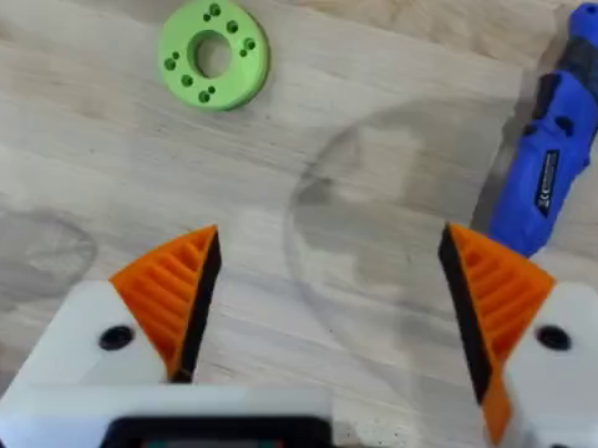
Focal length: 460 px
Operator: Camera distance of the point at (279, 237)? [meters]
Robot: 0.416 m
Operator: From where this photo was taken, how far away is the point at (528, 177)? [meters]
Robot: 0.338 m
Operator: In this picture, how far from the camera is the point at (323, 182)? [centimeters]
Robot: 40.1 cm
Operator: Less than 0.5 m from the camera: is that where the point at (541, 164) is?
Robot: yes
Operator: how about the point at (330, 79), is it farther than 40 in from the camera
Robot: no
